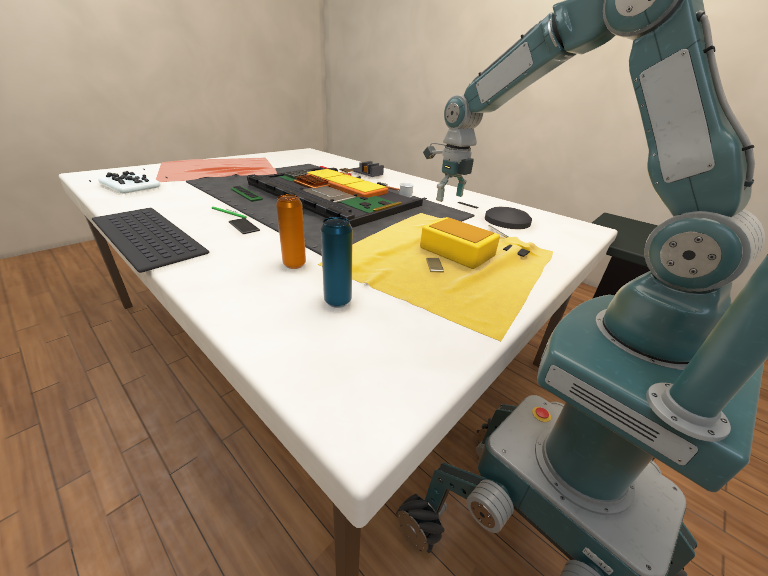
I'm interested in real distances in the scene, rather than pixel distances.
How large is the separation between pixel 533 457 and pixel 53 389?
1.863 m

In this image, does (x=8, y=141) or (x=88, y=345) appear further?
(x=8, y=141)

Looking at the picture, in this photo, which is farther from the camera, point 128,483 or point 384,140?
point 384,140

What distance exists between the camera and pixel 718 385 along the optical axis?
40.0cm

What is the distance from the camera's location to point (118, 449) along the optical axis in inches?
48.10

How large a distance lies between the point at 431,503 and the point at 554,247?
0.910m

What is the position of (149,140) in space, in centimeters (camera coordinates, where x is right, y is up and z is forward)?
(-184.5, 116.1, 265.1)

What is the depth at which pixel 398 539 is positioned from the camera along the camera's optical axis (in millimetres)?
1033

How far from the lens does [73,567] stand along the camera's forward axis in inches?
36.65

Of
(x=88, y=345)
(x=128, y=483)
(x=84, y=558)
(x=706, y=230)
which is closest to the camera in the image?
(x=706, y=230)

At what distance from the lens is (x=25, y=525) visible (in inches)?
39.67

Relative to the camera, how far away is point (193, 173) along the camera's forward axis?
1.689 m

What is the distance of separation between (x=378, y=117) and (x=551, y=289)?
9.522 ft

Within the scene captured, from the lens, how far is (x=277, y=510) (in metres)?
1.082

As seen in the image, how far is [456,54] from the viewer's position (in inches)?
100.17

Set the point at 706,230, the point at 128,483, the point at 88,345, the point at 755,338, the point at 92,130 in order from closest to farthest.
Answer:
the point at 755,338 < the point at 706,230 < the point at 128,483 < the point at 88,345 < the point at 92,130

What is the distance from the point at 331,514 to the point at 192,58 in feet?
10.695

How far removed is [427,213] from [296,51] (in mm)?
2873

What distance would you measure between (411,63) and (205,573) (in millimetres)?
3347

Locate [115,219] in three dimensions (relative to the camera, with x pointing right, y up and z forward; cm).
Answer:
(-87.8, 22.4, 110.1)

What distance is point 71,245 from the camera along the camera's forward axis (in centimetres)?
253.6

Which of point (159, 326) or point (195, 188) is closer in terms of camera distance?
point (195, 188)

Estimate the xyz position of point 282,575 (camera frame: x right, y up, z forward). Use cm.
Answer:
(-28.4, -80.4, 94.2)
